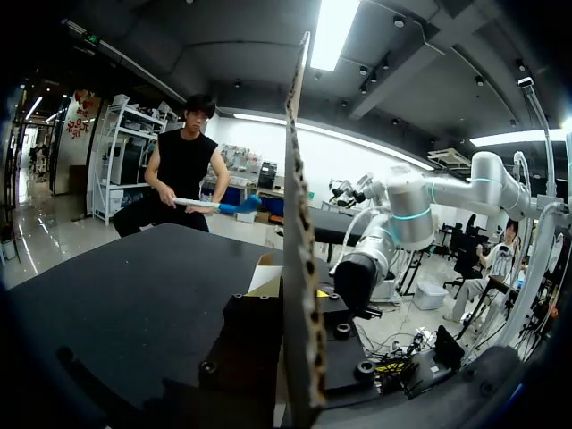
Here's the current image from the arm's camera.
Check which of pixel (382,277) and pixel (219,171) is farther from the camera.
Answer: pixel (219,171)
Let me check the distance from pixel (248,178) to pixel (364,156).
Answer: 3.29 metres
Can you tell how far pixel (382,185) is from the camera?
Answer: 1.33 metres
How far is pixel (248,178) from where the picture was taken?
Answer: 4.87 metres
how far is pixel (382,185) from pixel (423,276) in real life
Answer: 2.69 metres
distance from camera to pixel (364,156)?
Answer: 4.92 metres
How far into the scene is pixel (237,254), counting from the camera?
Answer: 0.58 metres
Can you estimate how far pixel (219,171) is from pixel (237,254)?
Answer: 0.80 metres
